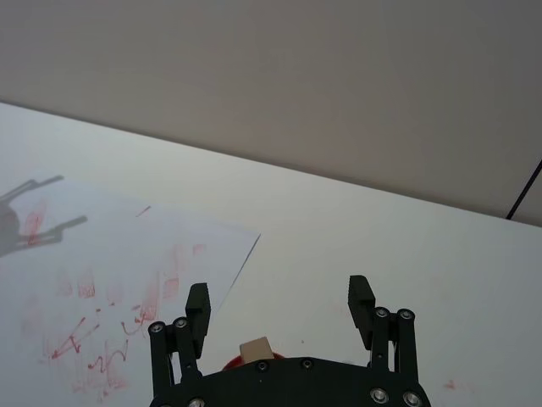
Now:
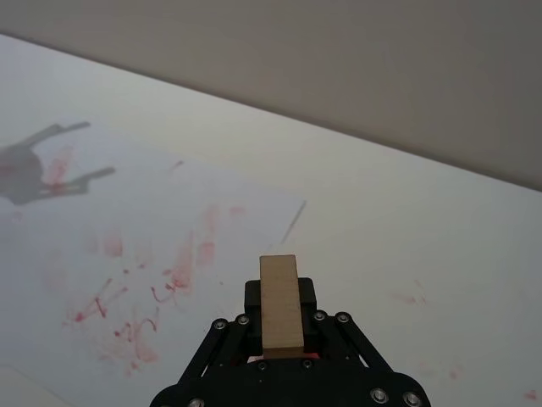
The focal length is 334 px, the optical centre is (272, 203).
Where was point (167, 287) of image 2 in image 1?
[135, 320]
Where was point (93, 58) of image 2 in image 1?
[66, 116]
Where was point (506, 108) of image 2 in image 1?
[421, 144]
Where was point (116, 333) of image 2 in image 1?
[89, 366]
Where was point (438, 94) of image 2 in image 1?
[366, 135]
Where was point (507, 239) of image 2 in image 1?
[433, 254]
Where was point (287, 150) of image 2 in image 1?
[243, 190]
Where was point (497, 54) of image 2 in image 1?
[405, 102]
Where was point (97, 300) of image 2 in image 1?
[72, 338]
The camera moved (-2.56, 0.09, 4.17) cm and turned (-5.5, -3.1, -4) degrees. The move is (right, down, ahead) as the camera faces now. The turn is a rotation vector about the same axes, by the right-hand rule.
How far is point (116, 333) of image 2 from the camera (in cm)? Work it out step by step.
Match in image 1: (89, 366)
Lens distortion: small
Without the rotation = (89, 366) rotated by (5.5, 3.1, 4) degrees = (109, 313)
Shift in y = 313 - 333 = -20 px
Pixels from centre = 313 - 203 = 110 px
Depth = (focal length * move down - pixels from centre * move ahead) / shift = (334 * 0.09 - 110 * 4.17) / (-20) = (30.06 - 458.7) / (-20) = -428.64 / (-20) = 21.4 cm
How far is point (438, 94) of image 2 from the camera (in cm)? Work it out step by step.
Match in image 1: (366, 135)
Lens distortion: small
Without the rotation = (366, 135) rotated by (5.5, 3.1, 4) degrees = (394, 107)
Shift in x = 394 - 438 = -44 px
Pixels from centre = 394 - 272 = 122 px
Depth = (focal length * move right - pixels from centre * move ahead) / shift = (334 * (-2.56) - 122 * 4.17) / (-44) = (-855.04 - 508.74) / (-44) = -1363.78 / (-44) = 31.0 cm
